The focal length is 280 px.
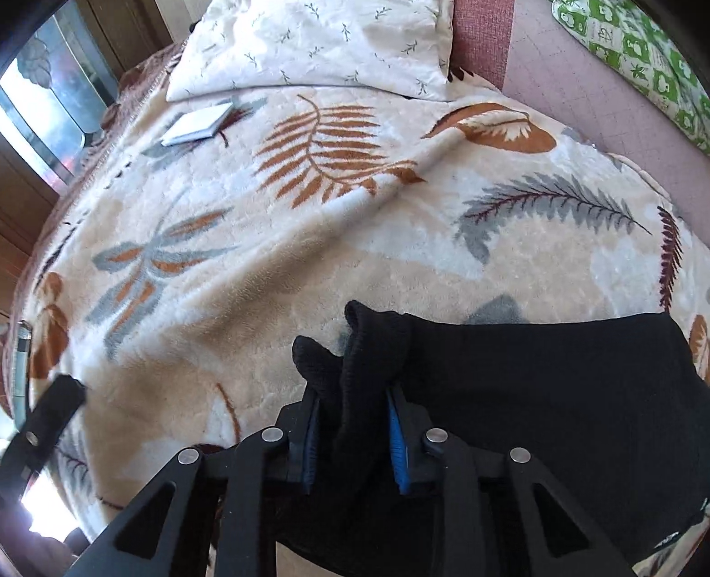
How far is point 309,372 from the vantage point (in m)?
0.100

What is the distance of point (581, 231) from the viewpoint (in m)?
0.170

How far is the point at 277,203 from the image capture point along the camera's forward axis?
183mm

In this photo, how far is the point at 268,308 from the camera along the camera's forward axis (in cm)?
14.6

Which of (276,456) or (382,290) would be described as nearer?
(276,456)

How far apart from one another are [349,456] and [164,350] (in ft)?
0.352

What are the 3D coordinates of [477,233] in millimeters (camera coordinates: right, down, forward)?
(81, -38, 171)

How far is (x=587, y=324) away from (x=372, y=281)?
14.2 centimetres

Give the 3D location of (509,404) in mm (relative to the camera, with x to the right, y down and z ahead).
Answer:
(73, 53, 108)

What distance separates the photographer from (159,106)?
0.272 metres

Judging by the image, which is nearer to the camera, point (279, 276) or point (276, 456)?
point (276, 456)

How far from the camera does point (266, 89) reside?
0.837 feet

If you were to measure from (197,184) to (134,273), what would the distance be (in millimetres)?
92

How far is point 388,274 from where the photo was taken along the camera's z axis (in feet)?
0.522

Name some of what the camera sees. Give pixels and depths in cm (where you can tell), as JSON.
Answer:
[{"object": "black pants", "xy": [559, 386], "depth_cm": 10.9}, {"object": "window", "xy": [41, 109]}, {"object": "leaf-patterned blanket", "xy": [309, 250], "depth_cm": 15.1}]

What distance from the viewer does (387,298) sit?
15.3cm

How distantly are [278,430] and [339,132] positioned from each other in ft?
0.752

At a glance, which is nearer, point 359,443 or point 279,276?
point 359,443
